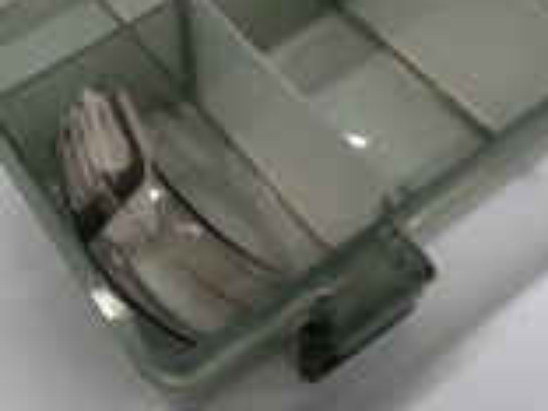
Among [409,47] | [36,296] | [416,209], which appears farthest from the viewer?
[409,47]

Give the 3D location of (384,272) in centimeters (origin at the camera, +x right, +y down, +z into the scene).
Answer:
(1.8, 1.1, 13.8)

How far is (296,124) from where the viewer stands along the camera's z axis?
14.7 centimetres

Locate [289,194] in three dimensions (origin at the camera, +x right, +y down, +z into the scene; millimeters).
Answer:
(3, -3, 169)

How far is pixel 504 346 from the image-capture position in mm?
165

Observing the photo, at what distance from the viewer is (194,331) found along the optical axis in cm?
12.4

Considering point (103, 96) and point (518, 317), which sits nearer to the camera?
point (103, 96)

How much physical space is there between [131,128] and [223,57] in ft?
0.106

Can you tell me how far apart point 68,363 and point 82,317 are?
0.033 feet

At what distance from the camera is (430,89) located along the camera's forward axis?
192 millimetres

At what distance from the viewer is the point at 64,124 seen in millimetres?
141

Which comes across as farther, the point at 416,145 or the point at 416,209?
the point at 416,145

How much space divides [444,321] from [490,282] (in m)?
0.014

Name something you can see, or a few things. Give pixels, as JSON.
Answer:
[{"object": "clear curved roll", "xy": [159, 219]}]

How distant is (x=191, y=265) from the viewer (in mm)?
124

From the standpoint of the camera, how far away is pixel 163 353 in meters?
0.121

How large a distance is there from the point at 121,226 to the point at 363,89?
8.8cm

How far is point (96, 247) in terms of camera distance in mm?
127
